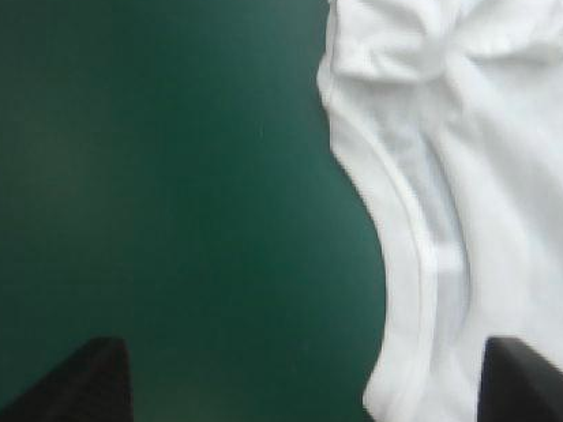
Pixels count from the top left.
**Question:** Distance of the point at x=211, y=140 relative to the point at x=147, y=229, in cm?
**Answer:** Straight line: 6 cm.

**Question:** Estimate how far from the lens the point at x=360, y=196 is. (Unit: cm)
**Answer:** The point at x=360, y=196 sits about 37 cm away.

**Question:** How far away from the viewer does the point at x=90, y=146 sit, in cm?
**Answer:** Looks like 41 cm.

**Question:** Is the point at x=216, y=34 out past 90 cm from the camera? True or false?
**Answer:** False

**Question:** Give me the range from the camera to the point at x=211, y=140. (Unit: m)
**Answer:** Somewhere near 0.40 m.

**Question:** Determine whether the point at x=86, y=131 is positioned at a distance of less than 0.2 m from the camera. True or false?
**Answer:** False

